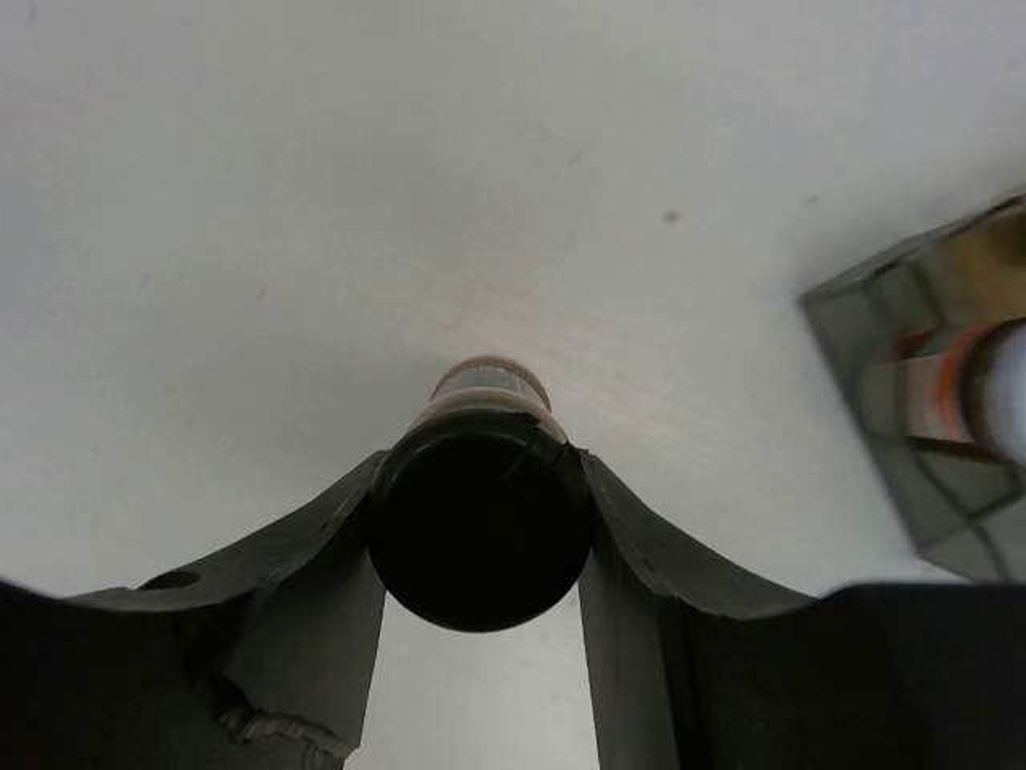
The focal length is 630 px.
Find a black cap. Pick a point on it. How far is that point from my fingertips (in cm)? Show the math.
Where the fingertips would meet: at (486, 464), depth: about 14.9 cm
Black cap: at (478, 538), depth: about 11.4 cm
Ahead = object depth - fingertip depth = 11.4 - 14.9 = -3.5 cm
Right of the fingertips: about 0.0 cm
Down from the fingertips: about 0.9 cm
Total distance = sqrt(ahead^2 + right^2 + down^2) = sqrt((-3.5)^2 + 0.0^2 + 0.9^2) = 3.6 cm
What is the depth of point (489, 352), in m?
0.309
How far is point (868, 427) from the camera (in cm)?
31.3
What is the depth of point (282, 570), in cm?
7.8
